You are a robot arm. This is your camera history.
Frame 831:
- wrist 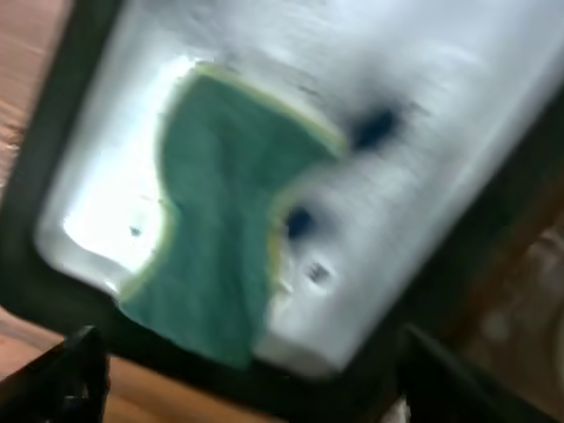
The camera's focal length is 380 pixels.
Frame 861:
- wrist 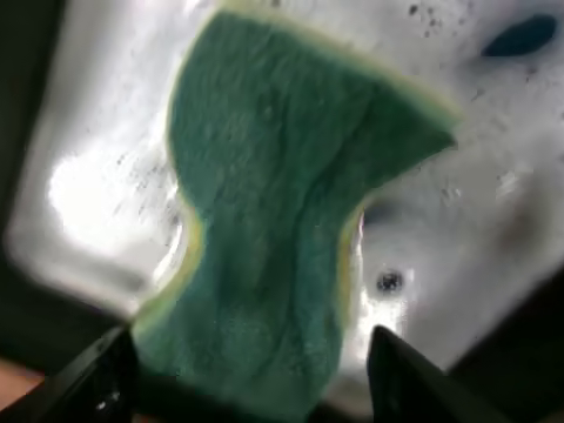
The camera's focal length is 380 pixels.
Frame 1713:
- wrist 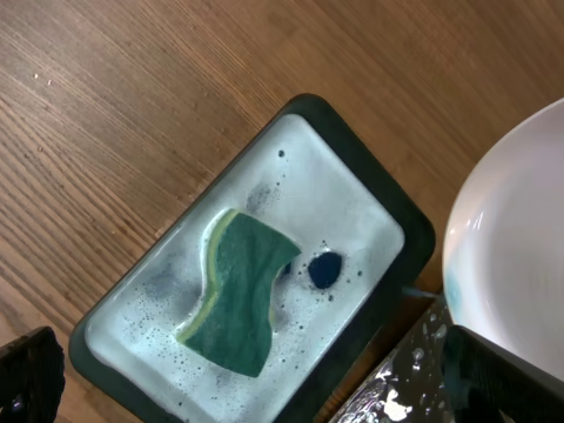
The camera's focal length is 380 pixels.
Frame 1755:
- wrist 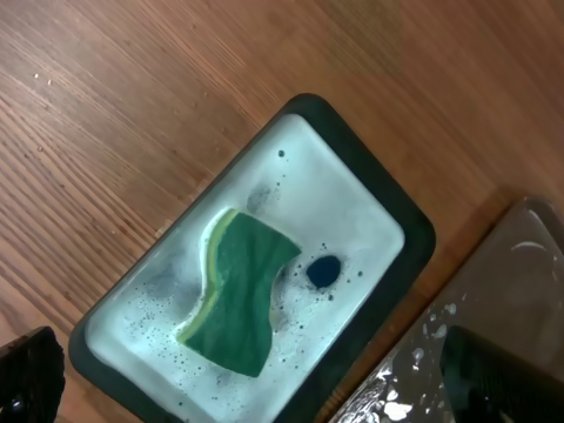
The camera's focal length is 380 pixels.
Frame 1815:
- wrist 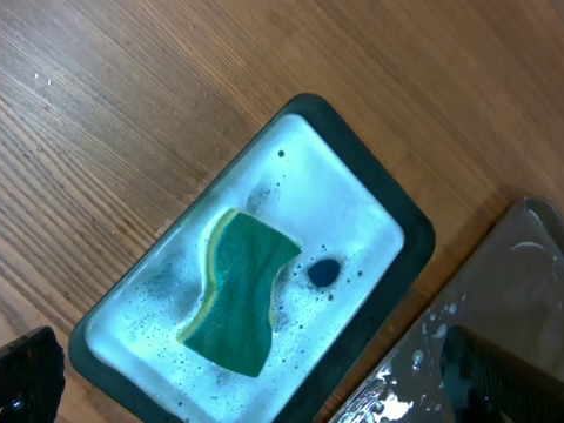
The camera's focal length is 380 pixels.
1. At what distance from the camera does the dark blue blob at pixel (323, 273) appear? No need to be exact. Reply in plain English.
The camera is 344mm from the dark blue blob at pixel (323, 273).
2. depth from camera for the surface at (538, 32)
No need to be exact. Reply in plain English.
Close to 467mm.
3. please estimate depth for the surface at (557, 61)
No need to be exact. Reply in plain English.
The surface at (557, 61) sits about 477mm away.
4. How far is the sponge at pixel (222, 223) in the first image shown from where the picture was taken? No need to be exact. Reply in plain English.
Estimated at 154mm.
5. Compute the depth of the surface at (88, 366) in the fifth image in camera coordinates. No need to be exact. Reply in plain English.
Close to 270mm.
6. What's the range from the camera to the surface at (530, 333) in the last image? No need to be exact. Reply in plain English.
It's roughly 442mm from the lens.
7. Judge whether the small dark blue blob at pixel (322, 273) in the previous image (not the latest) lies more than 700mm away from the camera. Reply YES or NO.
NO.
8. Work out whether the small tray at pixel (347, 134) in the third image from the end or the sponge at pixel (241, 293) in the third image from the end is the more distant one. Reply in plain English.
I think the small tray.
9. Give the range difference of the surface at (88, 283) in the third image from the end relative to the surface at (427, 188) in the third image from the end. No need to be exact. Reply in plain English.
I'd say -120mm.
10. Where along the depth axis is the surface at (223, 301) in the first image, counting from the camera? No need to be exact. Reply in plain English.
That's 166mm.
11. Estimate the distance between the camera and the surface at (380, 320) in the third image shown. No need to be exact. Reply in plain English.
332mm or so.
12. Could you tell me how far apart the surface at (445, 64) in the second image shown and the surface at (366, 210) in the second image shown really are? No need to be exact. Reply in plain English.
About 50mm apart.
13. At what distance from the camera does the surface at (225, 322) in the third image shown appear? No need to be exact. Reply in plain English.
The depth is 284mm.
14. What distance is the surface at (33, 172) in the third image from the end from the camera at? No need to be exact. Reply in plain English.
Around 265mm.
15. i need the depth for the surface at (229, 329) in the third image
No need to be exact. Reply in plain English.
I'd estimate 284mm.
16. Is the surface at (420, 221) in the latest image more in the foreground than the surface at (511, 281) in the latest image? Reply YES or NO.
YES.
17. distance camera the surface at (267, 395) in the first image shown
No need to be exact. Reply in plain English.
Estimated at 192mm.
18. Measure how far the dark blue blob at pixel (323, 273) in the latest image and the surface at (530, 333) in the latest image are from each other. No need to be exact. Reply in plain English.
270mm
